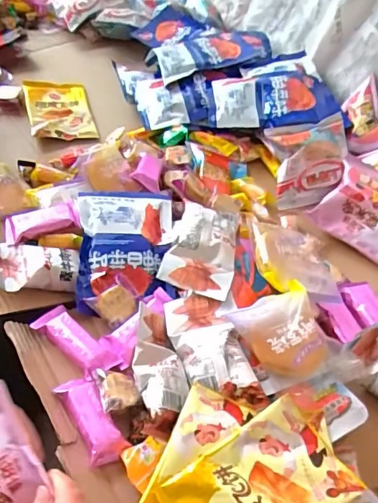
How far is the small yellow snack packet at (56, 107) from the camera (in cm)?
77.6
